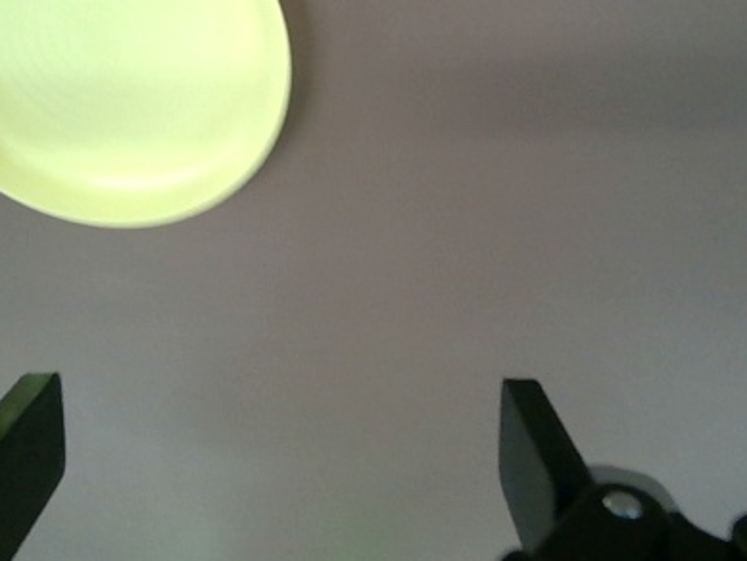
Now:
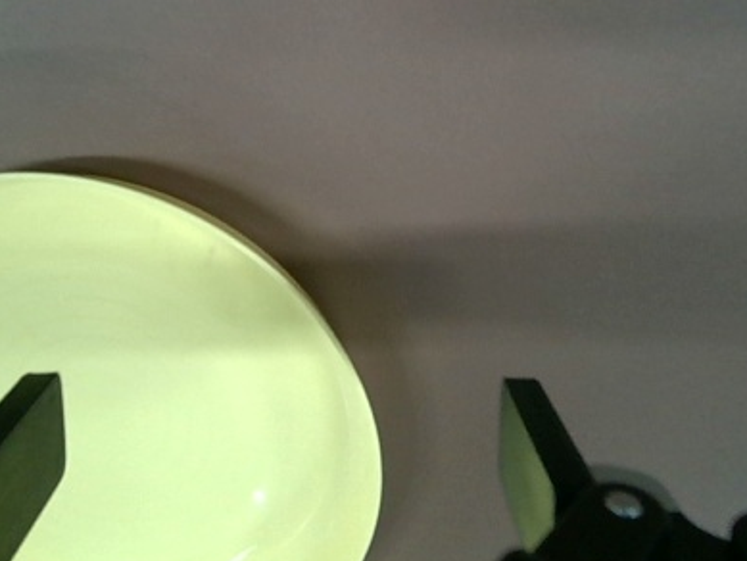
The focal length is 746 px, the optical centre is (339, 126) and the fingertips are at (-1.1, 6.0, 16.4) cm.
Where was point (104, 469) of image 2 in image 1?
[101, 80]
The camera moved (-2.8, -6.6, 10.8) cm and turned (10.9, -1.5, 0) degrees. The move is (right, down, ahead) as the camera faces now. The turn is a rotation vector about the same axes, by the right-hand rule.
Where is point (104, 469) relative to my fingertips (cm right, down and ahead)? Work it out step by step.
In image 1: (101, 80)
Lens distortion: small
Without the rotation = (101, 80) rotated by (-10.9, 1.5, 0) degrees = (121, 222)
Shift in y = 222 - 469 = -247 px
Pixels from centre = 222 - 126 = 96 px
Depth = (focal length × move down - pixels from centre × move ahead) / shift = (746 × (-6.6) - 96 × 10.8) / (-247) = (-4923.6 - 1036.8) / (-247) = -5960.4 / (-247) = 24.1 cm
Right of the camera ≈ -7.7 cm
Down from the camera ≈ 11.2 cm
From the fingertips = (right, down, depth) - fingertips = (-7.7, 11.2, 24.1) - (-1.1, 6.0, 16.4) = (-6.6, 5.2, 7.7) cm
Is that point where the fingertips would close? no
